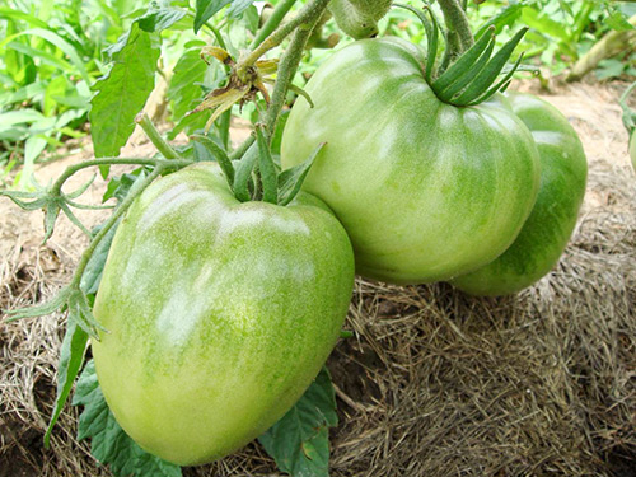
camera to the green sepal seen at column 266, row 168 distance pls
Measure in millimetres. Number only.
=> 327
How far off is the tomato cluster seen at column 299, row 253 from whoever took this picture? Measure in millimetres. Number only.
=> 315
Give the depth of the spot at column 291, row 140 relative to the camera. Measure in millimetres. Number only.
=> 365
